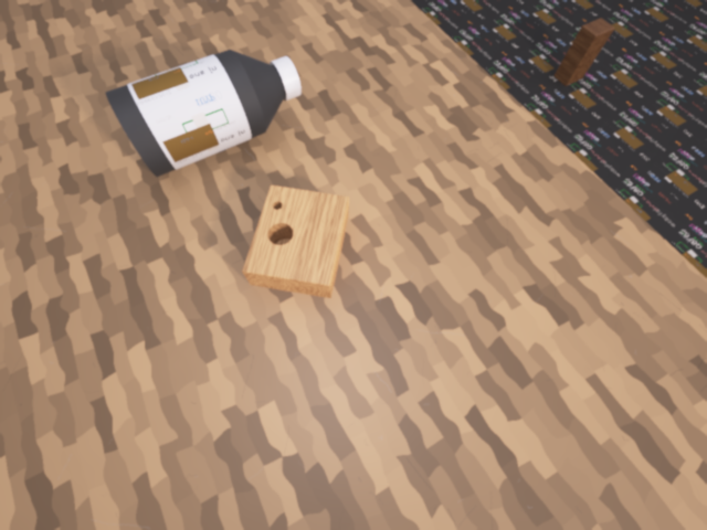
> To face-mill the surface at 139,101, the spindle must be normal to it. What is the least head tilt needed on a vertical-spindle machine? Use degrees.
15 deg.
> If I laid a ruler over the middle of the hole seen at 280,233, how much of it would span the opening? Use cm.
1.7 centimetres.
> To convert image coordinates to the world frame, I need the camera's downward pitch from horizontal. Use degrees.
64 deg.
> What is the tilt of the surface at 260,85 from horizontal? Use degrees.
56 deg.
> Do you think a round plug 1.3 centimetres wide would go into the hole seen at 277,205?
No.
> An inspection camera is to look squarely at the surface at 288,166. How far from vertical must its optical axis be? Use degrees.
0 deg.
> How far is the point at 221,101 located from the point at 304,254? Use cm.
12.5 centimetres.
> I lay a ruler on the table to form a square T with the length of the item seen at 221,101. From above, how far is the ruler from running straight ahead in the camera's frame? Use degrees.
31 deg.
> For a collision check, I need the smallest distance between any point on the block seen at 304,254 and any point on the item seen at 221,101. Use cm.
5.2 centimetres.
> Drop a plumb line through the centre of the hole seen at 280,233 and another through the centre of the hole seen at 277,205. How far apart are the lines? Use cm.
2.3 centimetres.
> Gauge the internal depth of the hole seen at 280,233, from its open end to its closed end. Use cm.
2.2 centimetres.
